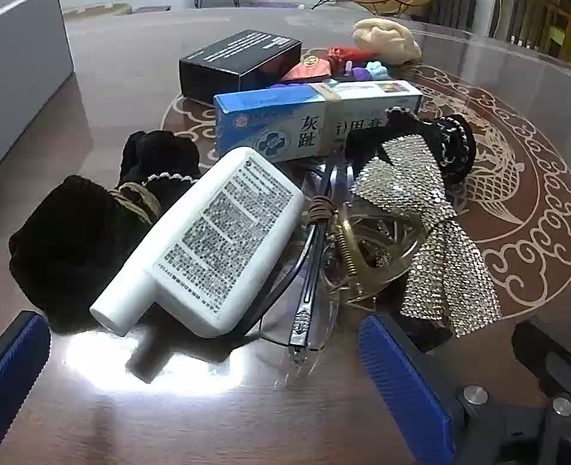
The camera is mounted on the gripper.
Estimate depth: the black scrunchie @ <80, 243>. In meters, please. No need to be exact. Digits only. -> 0.13
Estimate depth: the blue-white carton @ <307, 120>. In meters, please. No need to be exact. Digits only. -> 0.21
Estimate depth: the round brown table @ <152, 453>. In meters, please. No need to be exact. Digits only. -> 0.11
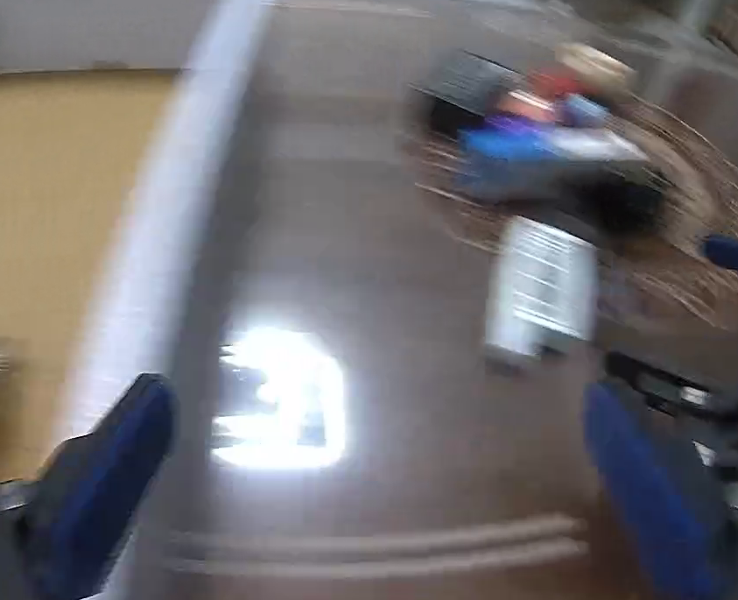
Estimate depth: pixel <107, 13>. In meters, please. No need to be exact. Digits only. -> 0.39
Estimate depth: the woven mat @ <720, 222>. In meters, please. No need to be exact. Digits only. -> 0.40
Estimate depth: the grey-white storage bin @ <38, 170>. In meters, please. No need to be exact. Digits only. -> 0.34
